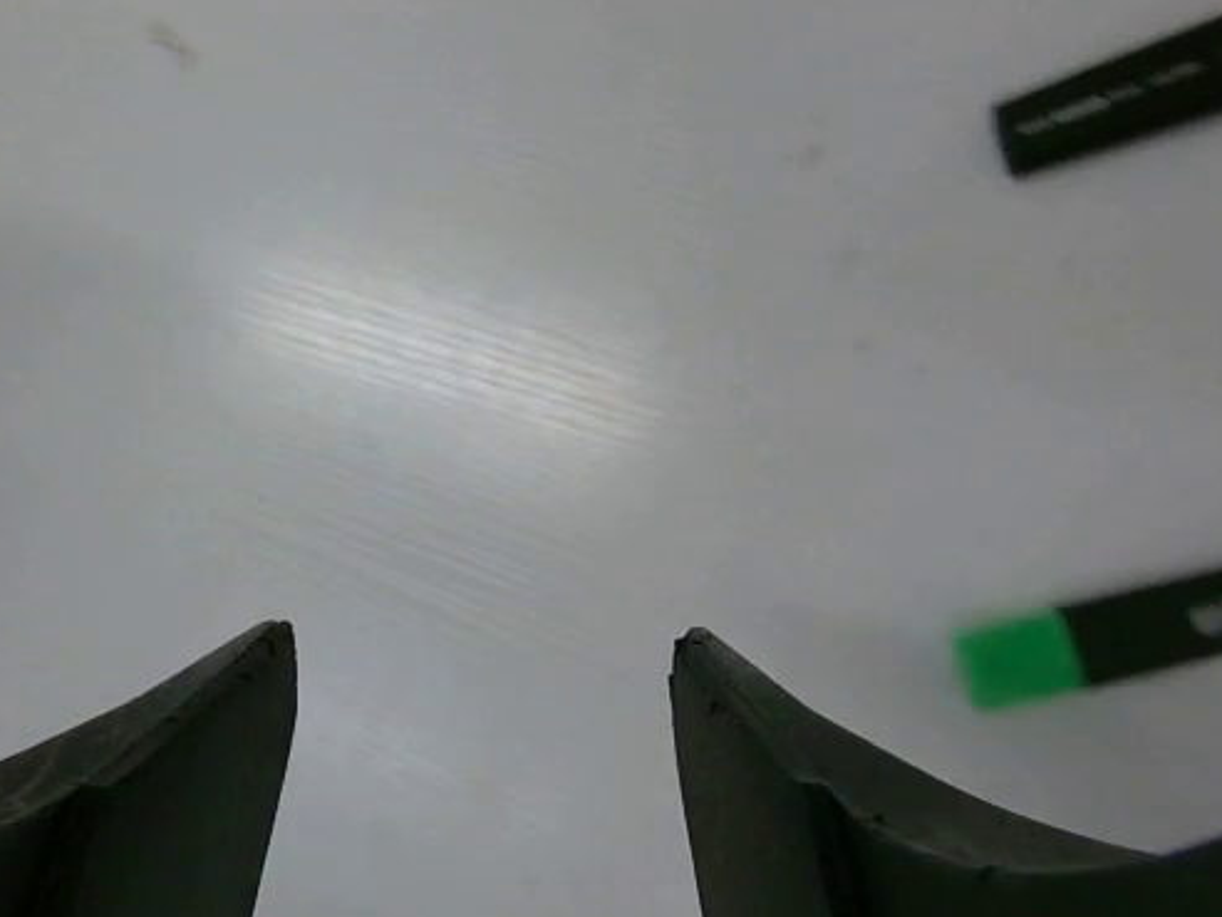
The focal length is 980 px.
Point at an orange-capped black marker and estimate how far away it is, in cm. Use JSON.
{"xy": [1141, 87], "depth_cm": 28.2}
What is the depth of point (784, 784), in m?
0.086
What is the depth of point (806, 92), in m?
0.323
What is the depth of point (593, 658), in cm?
35.6
